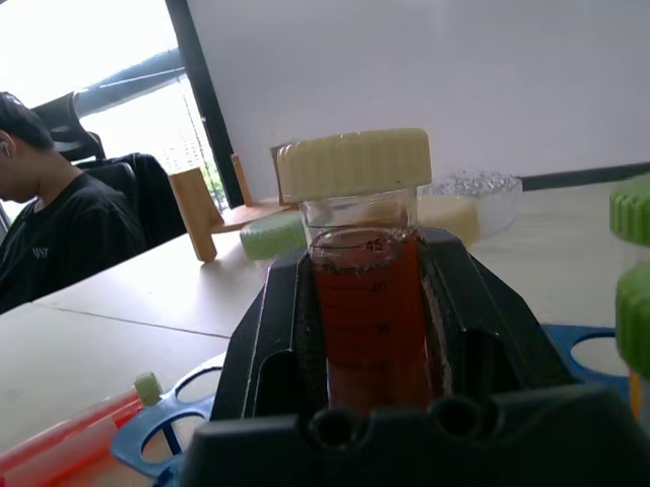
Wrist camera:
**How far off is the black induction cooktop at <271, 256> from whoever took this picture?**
I can't spot any black induction cooktop.

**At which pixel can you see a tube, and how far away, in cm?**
<360, 305>, 8.3 cm

